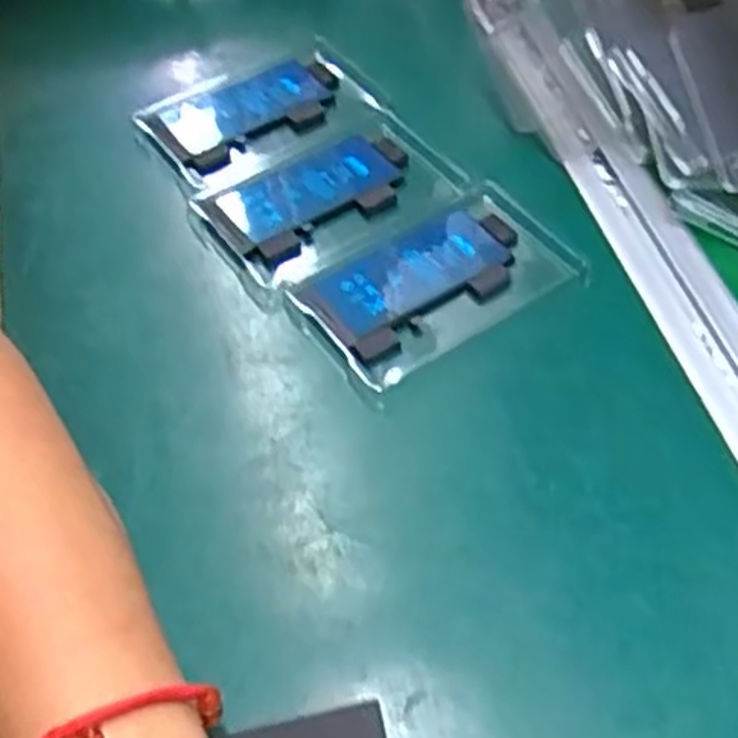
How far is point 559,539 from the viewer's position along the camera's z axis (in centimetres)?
38.0

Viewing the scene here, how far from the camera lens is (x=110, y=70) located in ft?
1.857

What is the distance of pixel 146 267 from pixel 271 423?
4.53 inches

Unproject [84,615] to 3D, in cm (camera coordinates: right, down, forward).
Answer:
(-9.1, 7.9, 31.4)

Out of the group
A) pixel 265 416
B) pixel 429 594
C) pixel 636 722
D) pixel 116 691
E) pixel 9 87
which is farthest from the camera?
pixel 9 87

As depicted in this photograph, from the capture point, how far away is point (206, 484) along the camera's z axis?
0.407 metres

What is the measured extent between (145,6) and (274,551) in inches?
15.74

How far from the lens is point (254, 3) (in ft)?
2.010

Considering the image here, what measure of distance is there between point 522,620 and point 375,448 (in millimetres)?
95

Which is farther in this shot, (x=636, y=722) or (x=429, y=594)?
(x=429, y=594)

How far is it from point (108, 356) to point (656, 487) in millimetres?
248

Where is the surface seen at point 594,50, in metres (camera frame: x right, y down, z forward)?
(0.119, -0.168, 0.510)

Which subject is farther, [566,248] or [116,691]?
[566,248]

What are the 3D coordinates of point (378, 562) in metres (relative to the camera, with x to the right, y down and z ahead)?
(0.004, 0.075, 0.381)

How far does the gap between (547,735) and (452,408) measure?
0.140 m

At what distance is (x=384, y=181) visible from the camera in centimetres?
50.2

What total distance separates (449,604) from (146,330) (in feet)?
0.633

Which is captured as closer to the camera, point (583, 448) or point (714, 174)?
point (583, 448)

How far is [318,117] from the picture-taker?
0.542m

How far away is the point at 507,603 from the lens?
1.207ft

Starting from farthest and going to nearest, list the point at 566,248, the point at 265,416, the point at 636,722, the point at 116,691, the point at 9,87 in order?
the point at 9,87 → the point at 566,248 → the point at 265,416 → the point at 636,722 → the point at 116,691

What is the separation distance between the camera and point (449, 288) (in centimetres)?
46.0

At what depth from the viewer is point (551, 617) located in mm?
363
